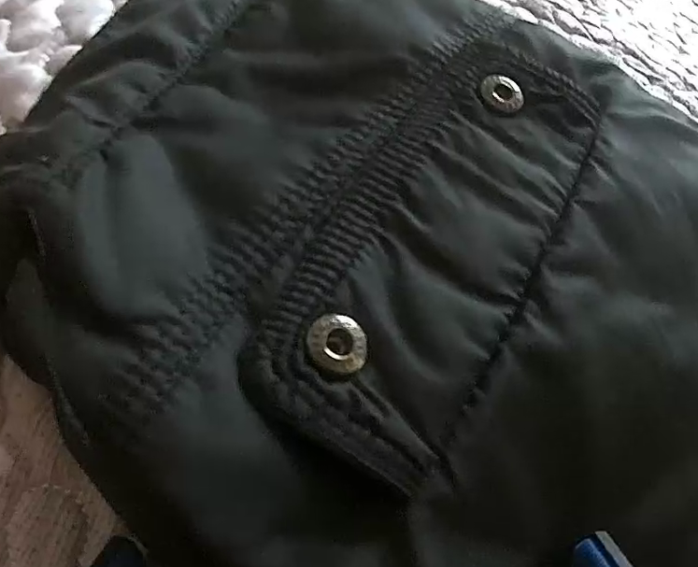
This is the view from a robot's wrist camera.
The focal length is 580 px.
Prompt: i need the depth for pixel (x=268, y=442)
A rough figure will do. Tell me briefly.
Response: The distance between the lens and pixel (x=268, y=442) is 113 mm.

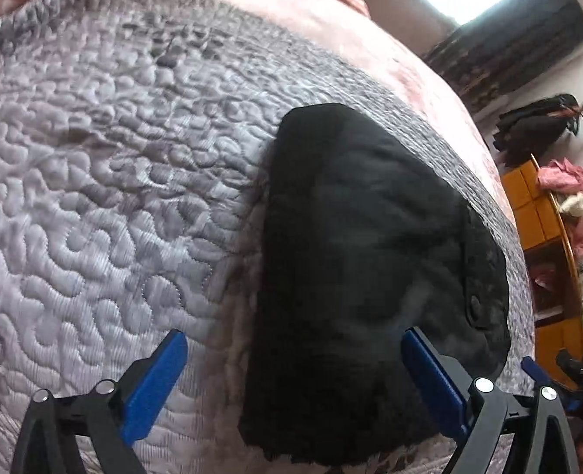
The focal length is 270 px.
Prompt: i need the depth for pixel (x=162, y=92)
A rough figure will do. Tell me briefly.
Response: The distance between the lens and pixel (x=162, y=92) is 203 mm.

